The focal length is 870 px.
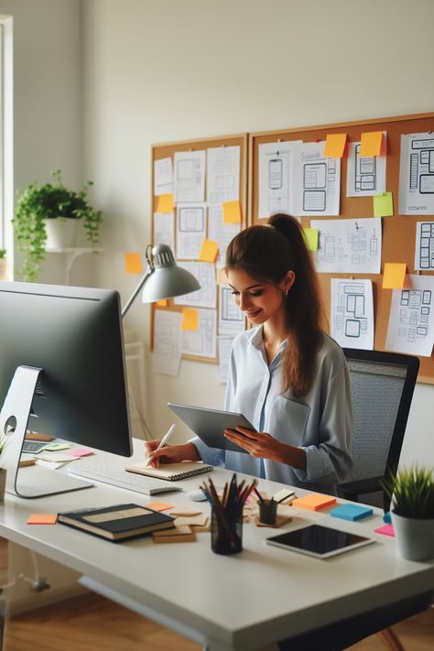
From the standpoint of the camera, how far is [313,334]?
2.27m

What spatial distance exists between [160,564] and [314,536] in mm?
323

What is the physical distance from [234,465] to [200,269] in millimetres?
1618

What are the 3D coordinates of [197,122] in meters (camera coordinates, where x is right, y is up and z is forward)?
(-0.09, 0.89, 3.78)

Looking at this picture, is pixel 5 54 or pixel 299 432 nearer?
pixel 299 432

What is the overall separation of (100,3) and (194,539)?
10.8 feet

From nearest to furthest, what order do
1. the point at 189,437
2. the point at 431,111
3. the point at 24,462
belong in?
1. the point at 24,462
2. the point at 431,111
3. the point at 189,437

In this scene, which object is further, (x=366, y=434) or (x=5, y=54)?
(x=5, y=54)

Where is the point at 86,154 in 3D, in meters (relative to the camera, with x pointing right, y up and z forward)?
(-0.66, 0.87, 4.39)

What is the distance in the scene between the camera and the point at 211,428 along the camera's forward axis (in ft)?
6.64

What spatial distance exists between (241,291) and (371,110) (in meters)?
1.20

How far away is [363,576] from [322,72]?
2.24 m

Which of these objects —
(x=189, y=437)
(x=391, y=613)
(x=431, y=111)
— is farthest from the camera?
(x=189, y=437)

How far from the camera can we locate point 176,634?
135cm

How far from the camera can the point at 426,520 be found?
1510mm

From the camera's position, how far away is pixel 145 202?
13.4 feet

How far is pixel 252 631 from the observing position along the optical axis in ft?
4.02

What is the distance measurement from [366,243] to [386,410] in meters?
0.85

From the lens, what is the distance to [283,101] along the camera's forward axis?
3.38 m

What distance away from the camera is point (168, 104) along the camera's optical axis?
3.91 meters

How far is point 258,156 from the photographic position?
3.49 metres

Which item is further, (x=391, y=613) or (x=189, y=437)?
(x=189, y=437)

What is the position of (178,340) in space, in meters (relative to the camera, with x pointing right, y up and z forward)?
(-0.18, -0.07, 3.95)
